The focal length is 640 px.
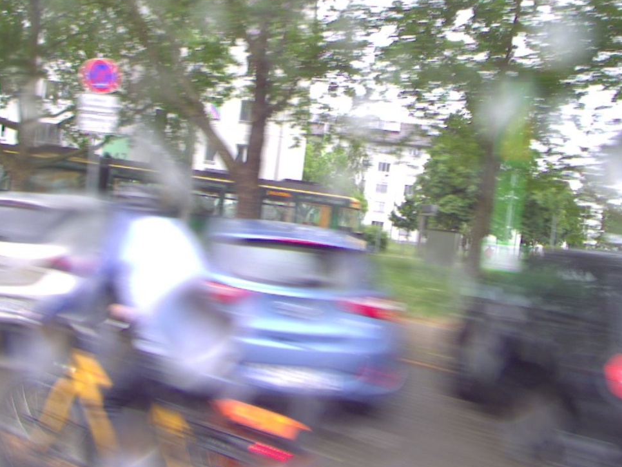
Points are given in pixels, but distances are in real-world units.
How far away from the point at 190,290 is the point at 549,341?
8.90 ft

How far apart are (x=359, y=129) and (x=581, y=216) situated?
337 inches

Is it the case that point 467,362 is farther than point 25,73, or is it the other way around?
point 25,73

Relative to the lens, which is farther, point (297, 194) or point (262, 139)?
point (297, 194)

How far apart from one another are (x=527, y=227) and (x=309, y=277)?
137 feet

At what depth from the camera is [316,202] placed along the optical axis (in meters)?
30.5

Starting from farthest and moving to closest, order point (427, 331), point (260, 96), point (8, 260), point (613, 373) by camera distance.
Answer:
point (260, 96)
point (427, 331)
point (8, 260)
point (613, 373)

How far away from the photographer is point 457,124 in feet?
86.5

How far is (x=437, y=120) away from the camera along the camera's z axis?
2559 cm

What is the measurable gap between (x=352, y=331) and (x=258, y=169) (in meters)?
12.8

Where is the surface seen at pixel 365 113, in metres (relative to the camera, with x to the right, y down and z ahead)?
(1.88, -3.98, 21.92)

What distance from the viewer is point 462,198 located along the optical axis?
143 ft

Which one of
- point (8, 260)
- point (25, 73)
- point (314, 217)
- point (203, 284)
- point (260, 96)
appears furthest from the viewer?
point (314, 217)

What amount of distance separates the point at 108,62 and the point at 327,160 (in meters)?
56.8

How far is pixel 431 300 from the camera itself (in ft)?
37.1

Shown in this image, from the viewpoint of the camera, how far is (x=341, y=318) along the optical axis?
4615mm

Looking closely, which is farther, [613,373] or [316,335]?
[316,335]

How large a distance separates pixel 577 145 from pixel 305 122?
411 inches

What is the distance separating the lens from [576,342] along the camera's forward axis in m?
3.99

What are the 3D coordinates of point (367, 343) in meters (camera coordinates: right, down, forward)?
(0.40, 0.77, 4.61)

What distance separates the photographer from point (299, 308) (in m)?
4.51

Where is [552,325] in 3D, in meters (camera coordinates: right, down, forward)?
(1.63, 0.60, 4.32)

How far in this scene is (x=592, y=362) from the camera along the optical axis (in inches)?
149
